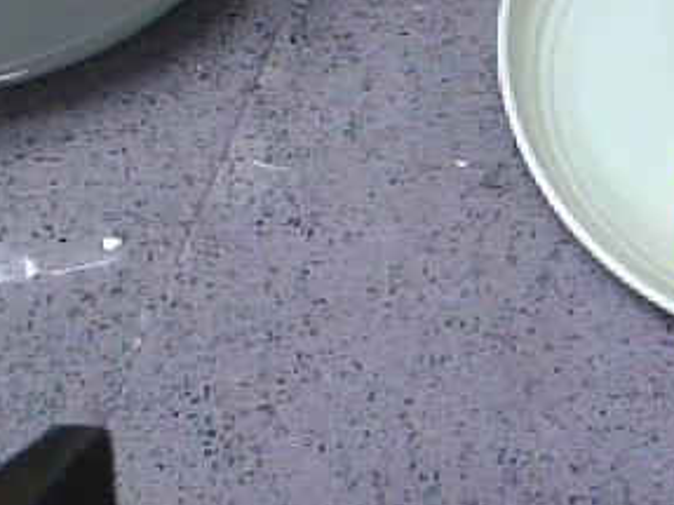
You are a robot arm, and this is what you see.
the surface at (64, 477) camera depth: 4.3 inches
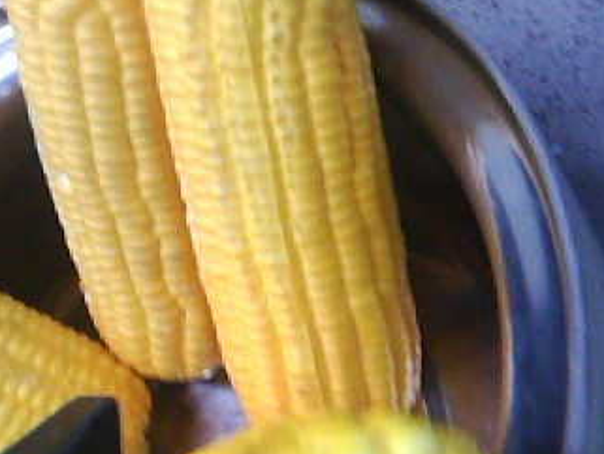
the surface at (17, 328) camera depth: 9.9 inches
